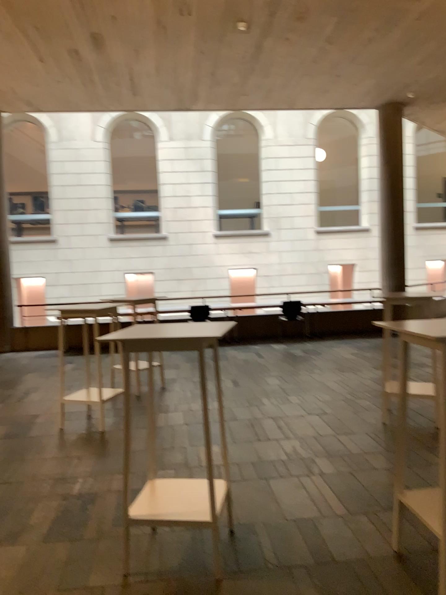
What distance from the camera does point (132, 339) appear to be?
8.08 ft

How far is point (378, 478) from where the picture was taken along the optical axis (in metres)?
3.41

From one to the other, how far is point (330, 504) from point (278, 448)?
969 millimetres

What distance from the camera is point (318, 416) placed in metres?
4.75

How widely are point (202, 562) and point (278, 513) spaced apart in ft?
2.15

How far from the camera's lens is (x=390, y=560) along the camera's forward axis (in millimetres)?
2469

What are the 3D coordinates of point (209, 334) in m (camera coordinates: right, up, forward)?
(-0.07, -0.19, 2.44)

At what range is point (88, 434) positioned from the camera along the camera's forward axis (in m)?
4.48

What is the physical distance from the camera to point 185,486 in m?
2.73

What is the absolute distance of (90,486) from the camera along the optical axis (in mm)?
3447

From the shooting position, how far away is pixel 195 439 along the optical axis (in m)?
4.37

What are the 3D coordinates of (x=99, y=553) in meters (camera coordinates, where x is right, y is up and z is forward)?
(-0.66, -1.36, 2.62)

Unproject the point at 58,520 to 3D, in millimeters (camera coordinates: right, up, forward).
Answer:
(-998, -1353, 2984)

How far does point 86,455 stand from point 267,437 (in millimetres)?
1514

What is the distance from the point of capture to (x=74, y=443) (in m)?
4.26
